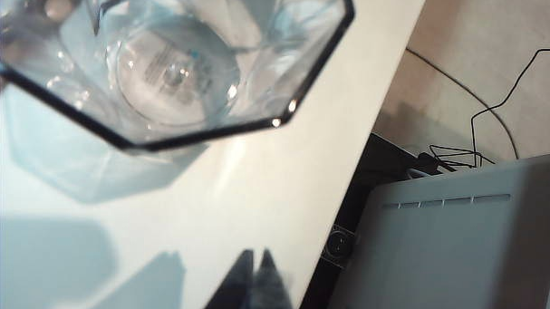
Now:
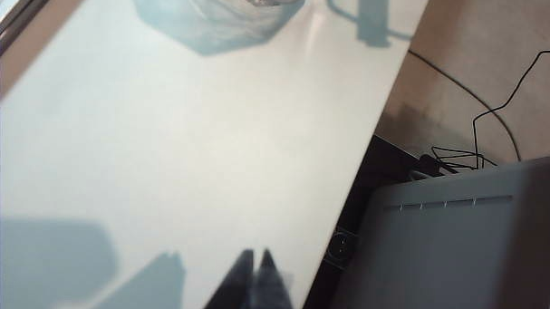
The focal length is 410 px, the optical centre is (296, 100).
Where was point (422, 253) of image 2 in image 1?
[420, 251]
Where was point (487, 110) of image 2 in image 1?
[485, 108]
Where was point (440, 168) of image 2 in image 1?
[439, 167]
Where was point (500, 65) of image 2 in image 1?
[498, 64]
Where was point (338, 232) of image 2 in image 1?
[336, 230]
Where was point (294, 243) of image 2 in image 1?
[291, 241]
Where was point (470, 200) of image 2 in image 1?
[468, 198]
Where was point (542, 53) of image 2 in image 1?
[540, 52]
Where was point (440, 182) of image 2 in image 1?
[438, 181]
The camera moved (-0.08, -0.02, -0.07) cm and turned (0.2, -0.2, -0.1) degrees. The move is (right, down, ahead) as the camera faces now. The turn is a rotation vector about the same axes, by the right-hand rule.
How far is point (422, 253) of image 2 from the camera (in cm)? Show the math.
Same point in image 1: (420, 251)
Lens distortion: small
Without the rotation = (420, 251) rotated by (-0.2, 0.2, 0.1) degrees = (421, 253)
Parallax in x = 421 - 422 = -1 px, too small to triangulate
Estimated depth ≈ 59.9 cm
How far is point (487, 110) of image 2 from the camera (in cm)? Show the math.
Same point in image 1: (485, 108)
Lens distortion: small
Without the rotation = (485, 108) rotated by (-0.2, 0.2, 0.1) degrees = (487, 110)
Parallax in x = 487 - 487 = 0 px, too small to triangulate
Estimated depth ≈ 114.0 cm
